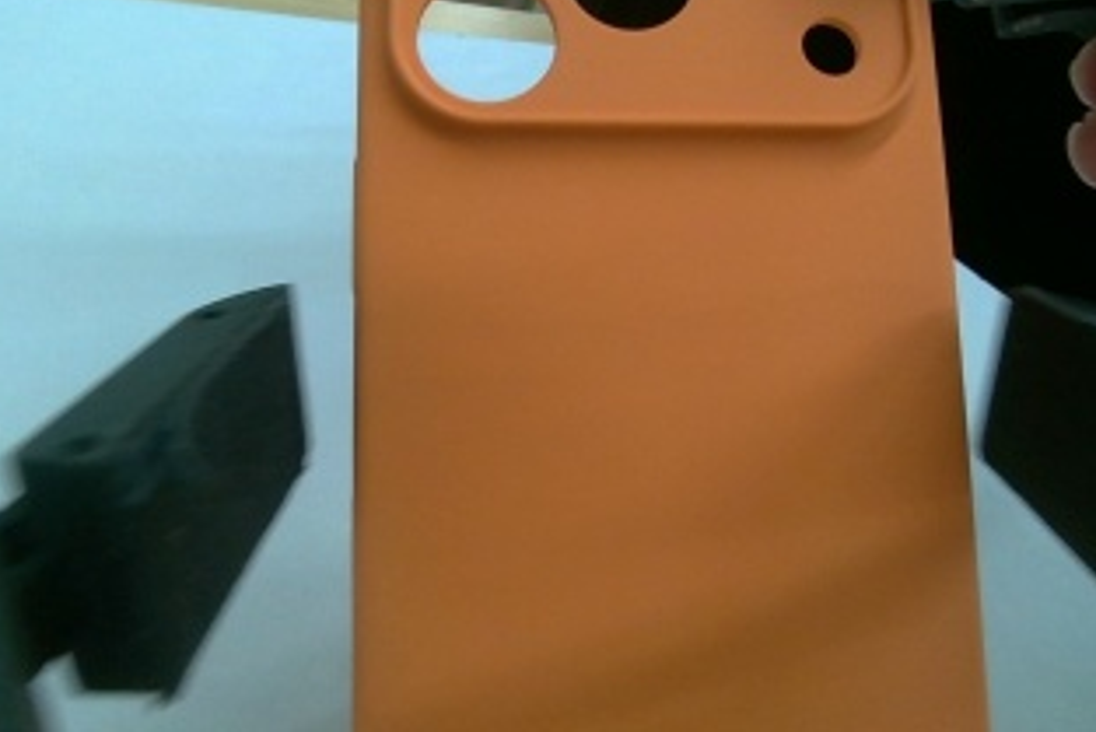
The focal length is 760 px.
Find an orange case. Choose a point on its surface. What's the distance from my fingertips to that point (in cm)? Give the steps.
Where the fingertips would meet: pixel (627, 362), depth ≈ 11.4 cm
Orange case: pixel (663, 380), depth ≈ 7.9 cm
Ahead = object depth − fingertip depth = 7.9 − 11.4 = -3.5 cm
Right of the fingertips ≈ 0.1 cm
Down from the fingertips ≈ 0.0 cm
Distance = √(ahead² + right² + down²) = √((-3.5)² + 0.1² + 0.0²) = 3.5 cm
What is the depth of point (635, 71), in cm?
8.1
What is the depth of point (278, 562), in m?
0.154
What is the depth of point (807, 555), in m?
0.079
